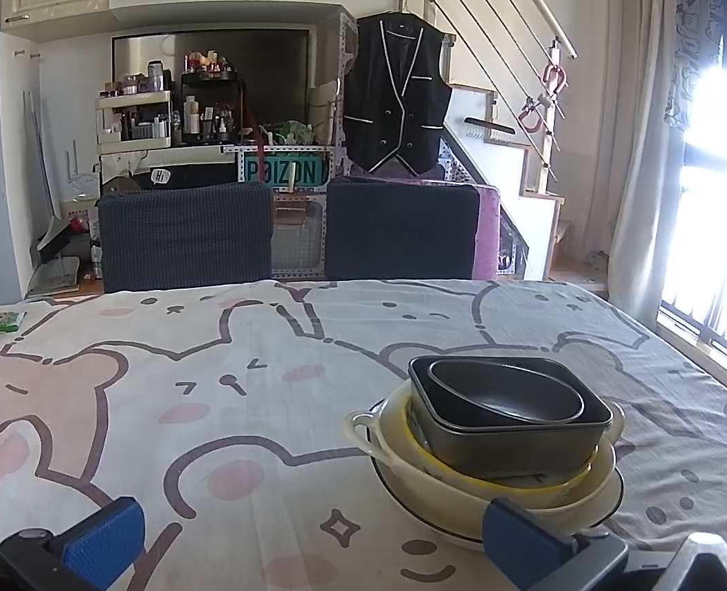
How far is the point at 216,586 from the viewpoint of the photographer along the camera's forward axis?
0.888 ft

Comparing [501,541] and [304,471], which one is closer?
[501,541]

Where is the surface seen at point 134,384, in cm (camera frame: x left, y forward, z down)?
(23.5, 48.5, 8.7)

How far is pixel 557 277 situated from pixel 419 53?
1.473 metres

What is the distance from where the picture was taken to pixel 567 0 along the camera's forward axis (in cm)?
265.8

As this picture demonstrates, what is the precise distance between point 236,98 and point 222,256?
1402mm

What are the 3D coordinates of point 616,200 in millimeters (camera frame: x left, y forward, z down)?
(-1578, 2906, -644)

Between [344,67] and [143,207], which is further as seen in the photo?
[344,67]

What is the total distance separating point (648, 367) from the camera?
2.019 ft

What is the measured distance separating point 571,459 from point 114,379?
44.0cm

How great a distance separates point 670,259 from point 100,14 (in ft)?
10.401

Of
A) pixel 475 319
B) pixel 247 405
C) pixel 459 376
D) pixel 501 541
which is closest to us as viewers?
pixel 501 541

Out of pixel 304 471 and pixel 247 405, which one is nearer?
pixel 304 471

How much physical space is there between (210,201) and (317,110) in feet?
4.862

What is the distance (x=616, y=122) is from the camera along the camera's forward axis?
2.896m

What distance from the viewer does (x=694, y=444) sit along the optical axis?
45.2 cm

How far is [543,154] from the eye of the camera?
2.432 meters

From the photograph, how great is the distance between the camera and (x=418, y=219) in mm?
1254

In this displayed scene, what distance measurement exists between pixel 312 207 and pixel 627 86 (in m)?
2.189

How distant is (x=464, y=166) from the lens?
232.8cm

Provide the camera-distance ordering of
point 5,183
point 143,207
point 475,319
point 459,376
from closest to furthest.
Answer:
point 459,376, point 475,319, point 143,207, point 5,183

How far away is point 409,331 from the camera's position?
25.66 inches

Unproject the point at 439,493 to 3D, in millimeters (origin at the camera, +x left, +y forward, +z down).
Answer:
(-47, 290, 117)
